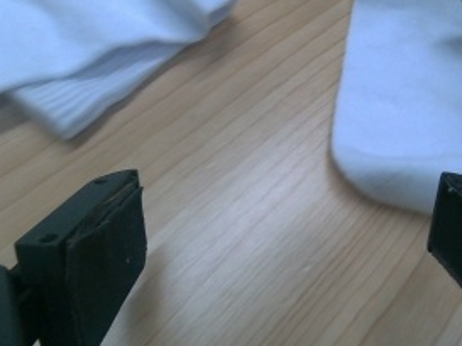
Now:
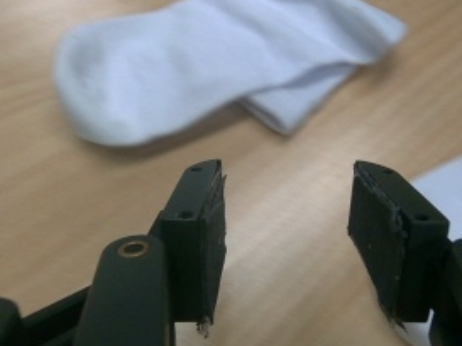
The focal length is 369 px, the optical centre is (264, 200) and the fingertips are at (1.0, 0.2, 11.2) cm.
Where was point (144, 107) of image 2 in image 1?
out of view
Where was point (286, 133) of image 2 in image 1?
[69, 138]
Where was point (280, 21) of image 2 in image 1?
out of view
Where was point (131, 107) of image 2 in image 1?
out of view
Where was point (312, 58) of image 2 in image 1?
[109, 38]
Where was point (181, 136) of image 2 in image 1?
out of view
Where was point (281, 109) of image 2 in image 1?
[61, 107]
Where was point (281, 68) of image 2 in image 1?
[66, 53]
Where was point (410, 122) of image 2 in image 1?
[249, 112]
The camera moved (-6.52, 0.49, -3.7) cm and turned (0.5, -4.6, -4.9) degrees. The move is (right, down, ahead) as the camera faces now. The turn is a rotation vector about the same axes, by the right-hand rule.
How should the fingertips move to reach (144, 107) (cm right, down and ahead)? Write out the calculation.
In image 1: out of view, so can't triangulate
Depth: about 16.4 cm
Right of the camera = (x - centre x) * depth / focal length = (144 - 264) * 16.4 / 369 = -5.3 cm
Down from the camera = (y - centre y) * depth / focal length = (107 - 200) * 16.4 / 369 = -4.1 cm
Offset = (right, down, depth) - fingertips = (-5.3, -4.1, 16.4) - (1.0, 0.2, 11.2) = (-6.3, -4.3, 5.2) cm
Between the fingers? no
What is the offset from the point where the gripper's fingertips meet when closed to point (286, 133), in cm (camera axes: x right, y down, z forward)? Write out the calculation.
In image 1: (69, 138)
Lens distortion: small
Without the rotation = (69, 138) rotated by (-0.5, 4.6, 4.9) degrees = (111, 129)
Disparity in x = 111 - 286 = -175 px
Pixels from centre = 111 - 264 = -153 px
Depth = (focal length * move right - pixels from centre * move ahead) / disparity = (369 * (-6.52) - (-153) * (-3.7)) / (-175) = (-2405.88 - 566.1) / (-175) = -2971.98 / (-175) = 17.0 cm
Right of the camera = (x - centre x) * depth / focal length = (286 - 264) * 17.0 / 369 = 1.0 cm
Down from the camera = (y - centre y) * depth / focal length = (133 - 200) * 17.0 / 369 = -3.1 cm
Offset = (right, down, depth) - fingertips = (1.0, -3.1, 17.0) - (1.0, 0.2, 11.2) = (0.0, -3.3, 5.8) cm
Between the fingers? no
